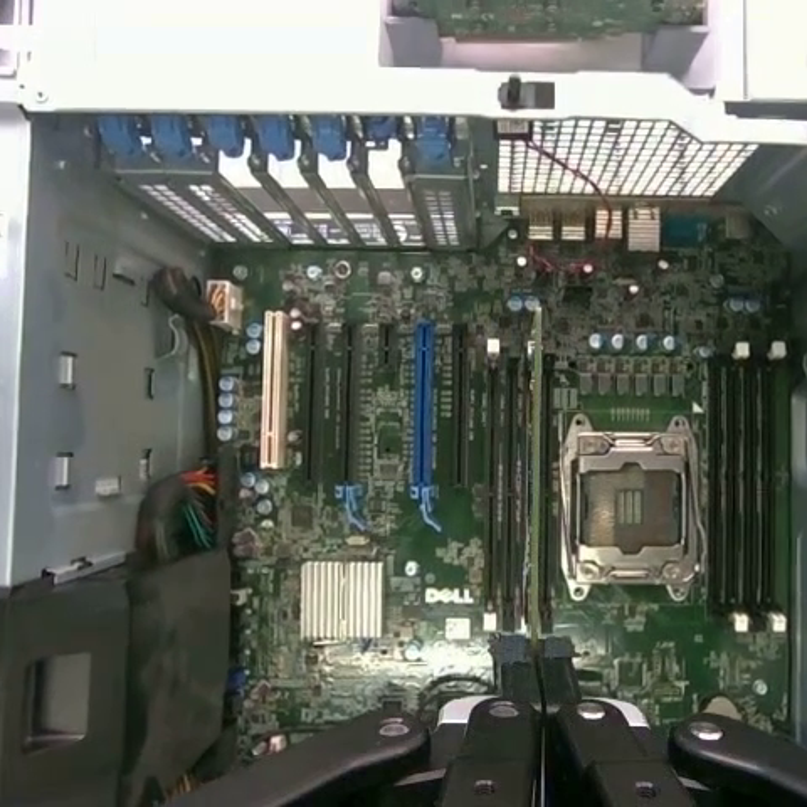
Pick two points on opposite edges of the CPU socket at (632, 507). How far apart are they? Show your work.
Real span ≈ 8.4 cm
Endpoints: (632, 432), (632, 584)
Span in the image = 584 - 432 = 152 px
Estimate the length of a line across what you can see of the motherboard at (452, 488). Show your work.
Real span ≈ 30.7 cm
Endpoints: (239, 500), (786, 471)
Span in the image = √((786 - 239)² + (500 - 471)²) = 548 px
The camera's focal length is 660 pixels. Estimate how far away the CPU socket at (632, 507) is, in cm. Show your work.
Distance = focal length × real span / span in the image = 660 × 8.4 / 152 = 36.5 cm
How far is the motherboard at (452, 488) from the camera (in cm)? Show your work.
Distance = focal length × real span / span in the image = 660 × 30.7 / 548 = 37.0 cm
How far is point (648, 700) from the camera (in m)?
0.367
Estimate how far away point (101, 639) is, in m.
0.243
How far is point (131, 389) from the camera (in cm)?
29.8
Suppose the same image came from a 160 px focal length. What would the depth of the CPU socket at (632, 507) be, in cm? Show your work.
Distance = focal length × real span / span in the image = 160 × 8.4 / 152 = 8.8 cm
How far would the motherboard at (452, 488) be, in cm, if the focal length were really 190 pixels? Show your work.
Distance = focal length × real span / span in the image = 190 × 30.7 / 548 = 10.6 cm
